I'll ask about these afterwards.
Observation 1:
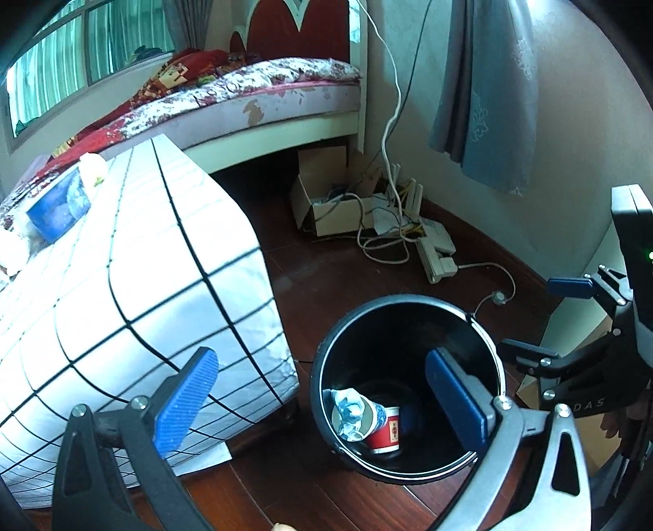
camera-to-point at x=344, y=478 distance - 34.5 cm
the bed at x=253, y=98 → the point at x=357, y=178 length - 47.1 cm
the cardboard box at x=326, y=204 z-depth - 72.4 cm
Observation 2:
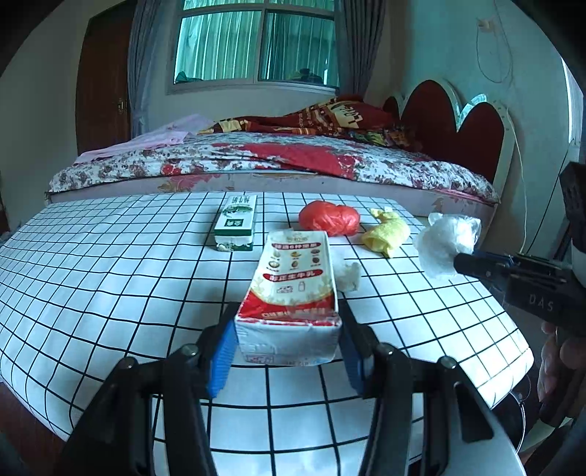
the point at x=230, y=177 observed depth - 55.4 cm
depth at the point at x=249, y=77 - 153.7 cm
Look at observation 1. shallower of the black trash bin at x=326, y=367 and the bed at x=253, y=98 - the black trash bin
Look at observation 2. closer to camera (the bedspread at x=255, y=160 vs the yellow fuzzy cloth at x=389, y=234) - the yellow fuzzy cloth
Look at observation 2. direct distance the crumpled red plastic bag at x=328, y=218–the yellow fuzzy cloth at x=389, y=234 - 9.5 cm
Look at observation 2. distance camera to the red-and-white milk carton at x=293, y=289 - 12.0 cm
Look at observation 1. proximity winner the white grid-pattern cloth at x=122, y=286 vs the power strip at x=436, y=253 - the white grid-pattern cloth
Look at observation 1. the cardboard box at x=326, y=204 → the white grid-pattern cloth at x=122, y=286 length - 68.1 cm
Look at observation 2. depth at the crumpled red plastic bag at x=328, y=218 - 32.4 cm
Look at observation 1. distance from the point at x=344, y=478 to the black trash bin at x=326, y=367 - 26.7 cm
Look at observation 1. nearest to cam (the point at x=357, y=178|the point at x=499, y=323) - the point at x=499, y=323
